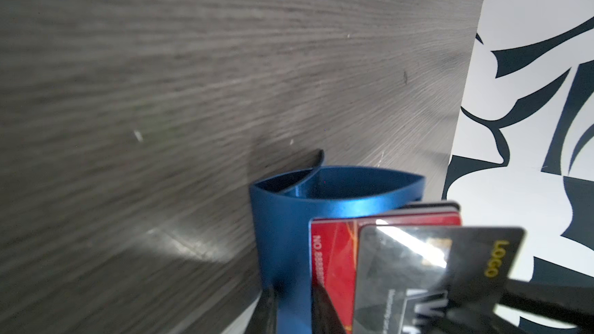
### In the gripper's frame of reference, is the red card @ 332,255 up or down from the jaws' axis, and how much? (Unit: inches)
1.3 in up

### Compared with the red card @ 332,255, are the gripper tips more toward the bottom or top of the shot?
bottom

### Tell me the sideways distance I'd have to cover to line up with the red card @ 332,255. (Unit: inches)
0.6 in right

